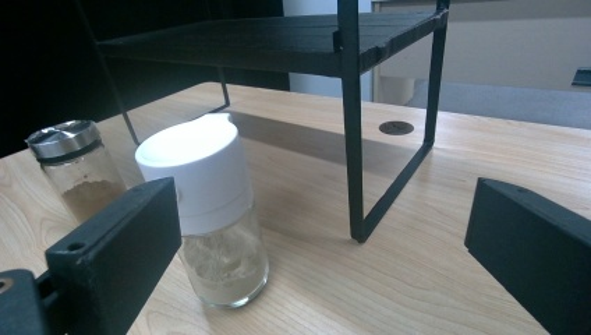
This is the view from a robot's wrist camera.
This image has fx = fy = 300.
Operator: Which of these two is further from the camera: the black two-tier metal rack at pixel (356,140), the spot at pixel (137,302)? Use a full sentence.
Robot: Out of the black two-tier metal rack at pixel (356,140) and the spot at pixel (137,302), the one further from the camera is the black two-tier metal rack at pixel (356,140).
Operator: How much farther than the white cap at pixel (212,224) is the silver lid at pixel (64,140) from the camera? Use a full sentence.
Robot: Along the optical axis, the silver lid at pixel (64,140) is offset behind the white cap at pixel (212,224) by 0.10 metres.
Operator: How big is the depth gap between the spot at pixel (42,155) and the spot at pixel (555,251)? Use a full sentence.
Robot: From the viewpoint, the spot at pixel (42,155) is farther than the spot at pixel (555,251) by approximately 0.22 metres.
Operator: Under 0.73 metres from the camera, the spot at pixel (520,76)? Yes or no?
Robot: No
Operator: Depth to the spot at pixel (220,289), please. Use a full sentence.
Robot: The camera's distance to the spot at pixel (220,289) comes out to 0.23 metres.
